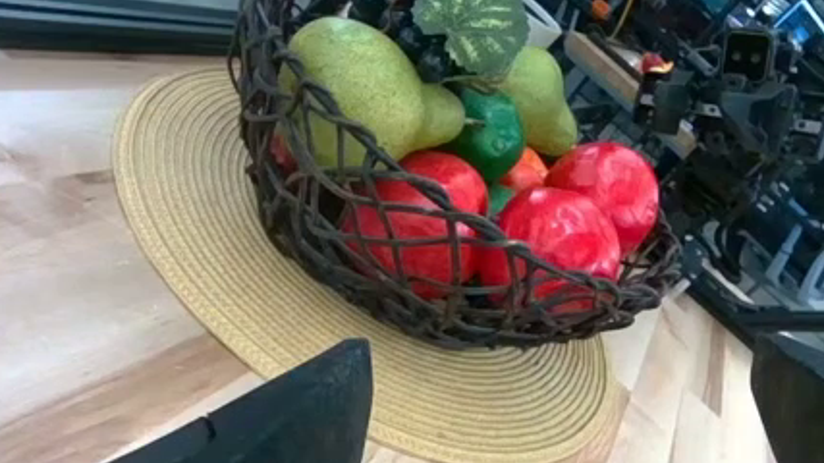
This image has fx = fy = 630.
fingers to the red round fruit at (601, 170) forward along the gripper's pointing direction ... 31.3cm
left or right from the gripper to the green pear at (442, 105) ... left
the green pear at (442, 105) depth estimate ... 32.1cm
Wrist-cam up/down from the tool axis toward the green fruit at (352, 56) ... up
forward gripper travel left to the green fruit at (352, 56) ... 20.3cm
